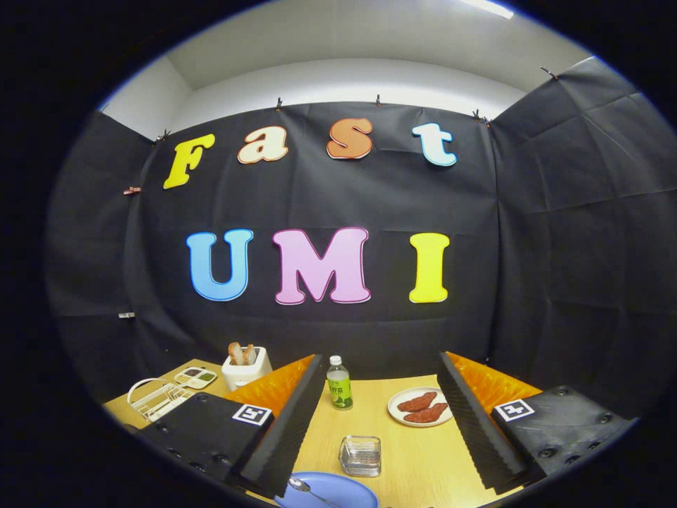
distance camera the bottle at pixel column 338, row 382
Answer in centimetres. about 50.4 centimetres
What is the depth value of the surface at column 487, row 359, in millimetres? about 769 millimetres
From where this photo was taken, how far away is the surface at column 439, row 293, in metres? about 0.803 metres
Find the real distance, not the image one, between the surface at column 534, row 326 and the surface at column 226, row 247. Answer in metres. about 1.240 metres
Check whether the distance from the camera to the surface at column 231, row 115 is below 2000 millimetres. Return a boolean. true
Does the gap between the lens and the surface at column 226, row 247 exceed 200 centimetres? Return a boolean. false
